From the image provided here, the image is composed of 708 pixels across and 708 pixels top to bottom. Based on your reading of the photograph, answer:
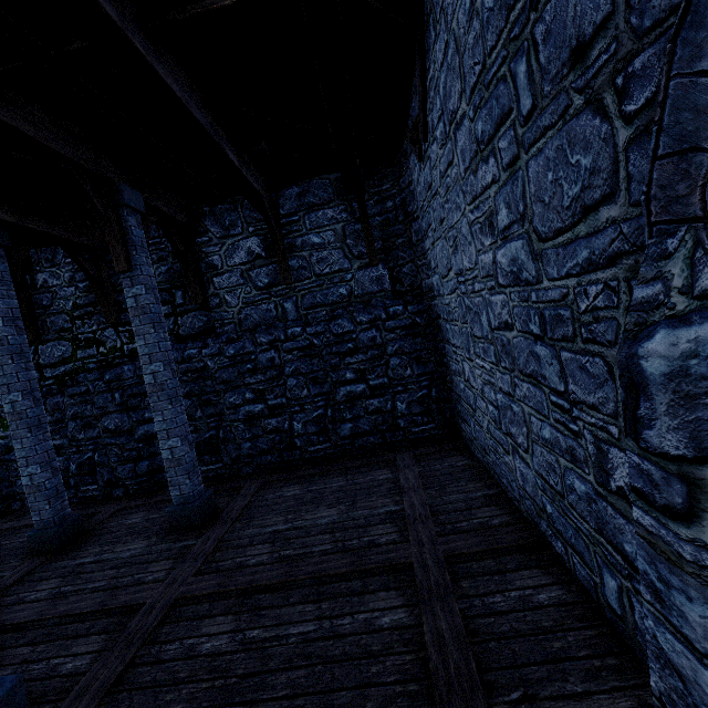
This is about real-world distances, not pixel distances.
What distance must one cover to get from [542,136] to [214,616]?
4957 millimetres

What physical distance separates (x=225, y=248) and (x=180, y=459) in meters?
4.60

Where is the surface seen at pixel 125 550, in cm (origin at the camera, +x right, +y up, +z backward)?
(-345, -296, -534)

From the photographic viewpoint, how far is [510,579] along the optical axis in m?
3.24

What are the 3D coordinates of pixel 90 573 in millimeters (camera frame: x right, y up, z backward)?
(-3636, -3026, -4879)

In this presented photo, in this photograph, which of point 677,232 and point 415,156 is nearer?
point 677,232

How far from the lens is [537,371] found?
9.93ft

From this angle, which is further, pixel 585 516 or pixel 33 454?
pixel 33 454

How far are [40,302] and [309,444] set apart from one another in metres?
7.18

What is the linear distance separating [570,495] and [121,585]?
17.2 ft

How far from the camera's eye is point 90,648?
3.46m

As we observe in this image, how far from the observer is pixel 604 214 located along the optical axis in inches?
72.2

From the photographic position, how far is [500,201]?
307cm

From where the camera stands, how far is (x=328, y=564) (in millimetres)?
3945

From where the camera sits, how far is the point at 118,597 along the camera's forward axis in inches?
163

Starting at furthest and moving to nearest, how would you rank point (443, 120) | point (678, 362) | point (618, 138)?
point (443, 120) → point (618, 138) → point (678, 362)

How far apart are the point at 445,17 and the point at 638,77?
9.69 ft

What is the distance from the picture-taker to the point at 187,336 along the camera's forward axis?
8.14 m

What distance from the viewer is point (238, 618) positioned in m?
3.45

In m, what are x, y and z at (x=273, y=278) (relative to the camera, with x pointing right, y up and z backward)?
(-1.77, 1.67, -7.82)

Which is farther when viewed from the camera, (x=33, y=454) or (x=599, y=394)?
(x=33, y=454)

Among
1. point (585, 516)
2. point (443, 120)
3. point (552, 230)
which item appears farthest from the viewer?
point (443, 120)

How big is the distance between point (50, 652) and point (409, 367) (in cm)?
627
